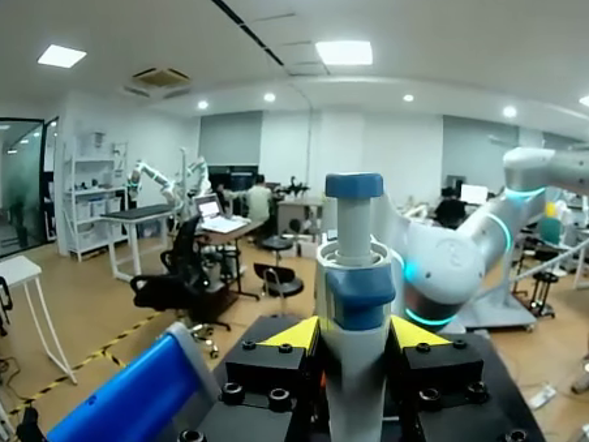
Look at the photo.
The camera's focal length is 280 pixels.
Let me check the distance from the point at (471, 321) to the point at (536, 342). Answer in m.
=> Approx. 0.63 m.
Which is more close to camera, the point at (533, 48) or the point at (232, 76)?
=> The point at (533, 48).
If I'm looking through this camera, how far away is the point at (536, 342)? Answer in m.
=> Approx. 1.41 m.
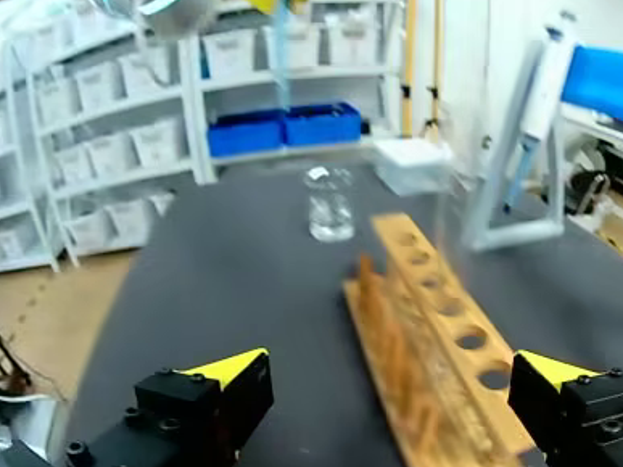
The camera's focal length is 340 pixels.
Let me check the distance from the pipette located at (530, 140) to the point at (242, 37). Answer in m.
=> Approx. 1.70 m.
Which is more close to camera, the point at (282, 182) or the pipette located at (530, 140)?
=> The pipette located at (530, 140).
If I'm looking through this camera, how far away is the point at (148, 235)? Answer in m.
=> Approx. 0.55 m.
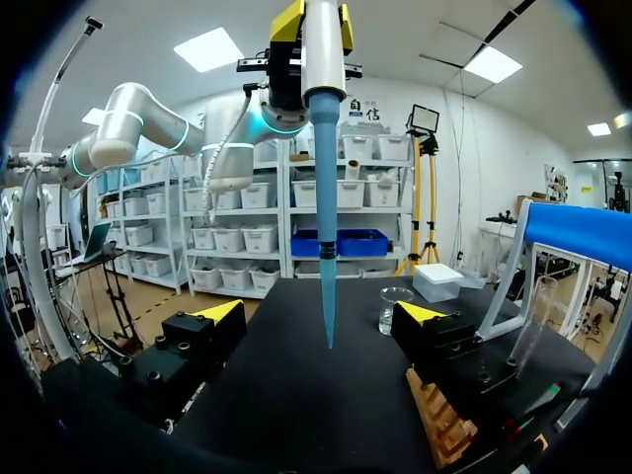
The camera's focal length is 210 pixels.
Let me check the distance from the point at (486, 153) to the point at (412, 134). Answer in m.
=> Approx. 1.62 m.
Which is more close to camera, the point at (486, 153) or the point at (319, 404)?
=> The point at (319, 404).
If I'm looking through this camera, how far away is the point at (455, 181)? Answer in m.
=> Approx. 2.16 m.
